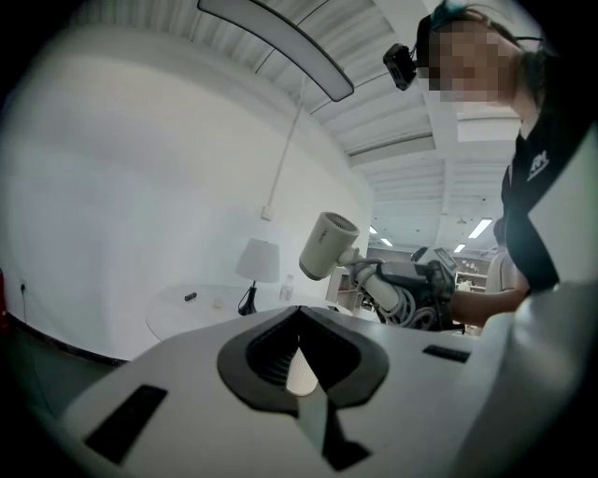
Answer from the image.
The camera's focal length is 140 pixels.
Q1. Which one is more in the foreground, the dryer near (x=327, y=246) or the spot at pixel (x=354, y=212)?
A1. The dryer near (x=327, y=246), I think.

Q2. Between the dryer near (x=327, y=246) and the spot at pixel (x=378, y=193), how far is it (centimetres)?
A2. Roughly 311.4 centimetres.

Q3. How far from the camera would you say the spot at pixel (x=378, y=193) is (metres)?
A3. The spot at pixel (x=378, y=193) sits about 2.679 metres away.

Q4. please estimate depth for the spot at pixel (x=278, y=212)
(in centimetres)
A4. That's 113.8 centimetres.

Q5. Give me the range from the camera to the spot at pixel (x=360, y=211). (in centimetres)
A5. 212.9 centimetres.

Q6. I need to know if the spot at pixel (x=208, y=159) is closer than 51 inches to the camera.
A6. yep

